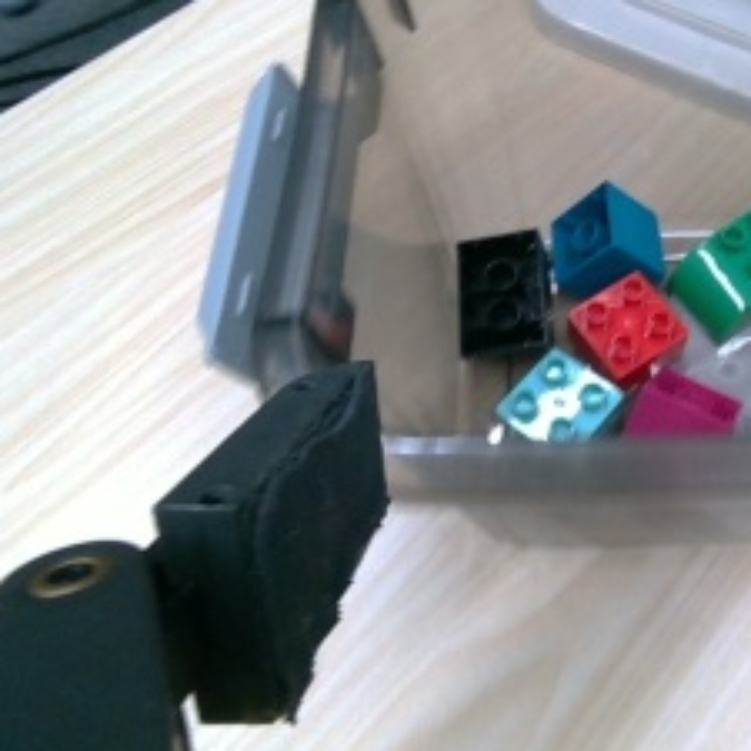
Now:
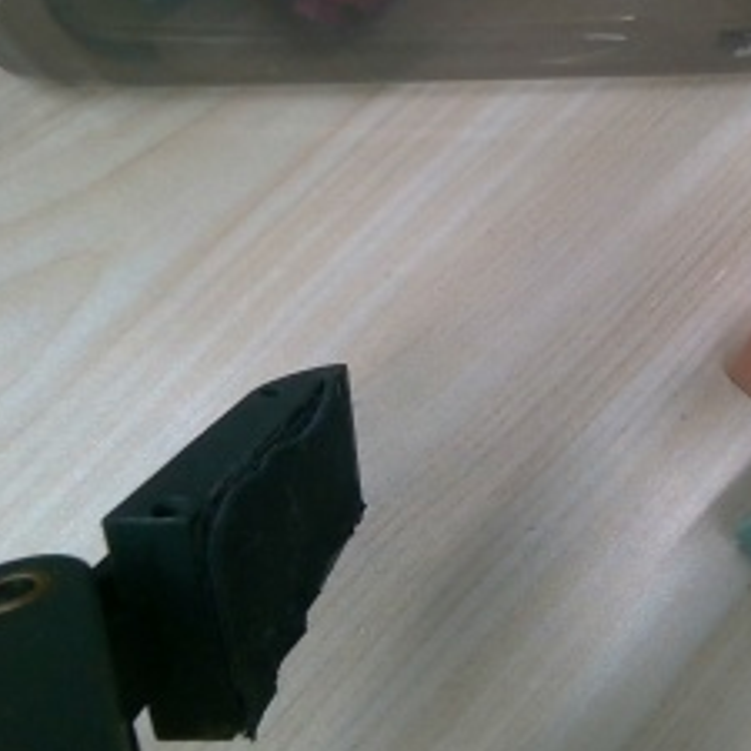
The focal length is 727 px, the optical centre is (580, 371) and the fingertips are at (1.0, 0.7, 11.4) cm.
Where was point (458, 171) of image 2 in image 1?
out of view
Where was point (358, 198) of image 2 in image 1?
[706, 619]
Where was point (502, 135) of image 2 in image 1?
out of view
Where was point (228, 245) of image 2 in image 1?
[631, 655]
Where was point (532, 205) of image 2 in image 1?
out of view
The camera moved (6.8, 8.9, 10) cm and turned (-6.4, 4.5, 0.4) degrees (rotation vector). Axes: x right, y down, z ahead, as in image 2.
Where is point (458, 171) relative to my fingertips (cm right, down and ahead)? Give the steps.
Match in image 1: out of view, so can't triangulate
Depth by eye ≈ 15.1 cm
Right of the camera = (x - centre x) * depth / focal length = (458 - 580) * 15.1 / 727 = -2.5 cm
Down from the camera = (y - centre y) * depth / focal length = (171 - 371) * 15.1 / 727 = -4.2 cm
Offset = (right, down, depth) - fingertips = (-2.5, -4.2, 15.1) - (1.0, 0.7, 11.4) = (-3.5, -4.9, 3.7) cm
Between the fingers? no
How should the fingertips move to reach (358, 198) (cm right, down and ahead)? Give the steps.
Match in image 1: (706, 619)
Lens distortion: small
Without the rotation = (706, 619) rotated by (6.4, -4.5, -0.4) degrees = (646, 529)
Disparity in y = 529 - 198 = 331 px
Pixels from centre = 529 - 371 = 158 px
Depth = (focal length * move down - pixels from centre * move ahead) / disparity = (727 * 8.9 - 158 * 10) / 331 = (6470.3 - 1580) / 331 = 4890.3 / 331 = 14.8 cm
Right of the camera = (x - centre x) * depth / focal length = (358 - 580) * 14.8 / 727 = -4.5 cm
Down from the camera = (y - centre y) * depth / focal length = (198 - 371) * 14.8 / 727 = -3.5 cm
Offset = (right, down, depth) - fingertips = (-4.5, -3.5, 14.8) - (1.0, 0.7, 11.4) = (-5.5, -4.2, 3.4) cm
Between the fingers? no
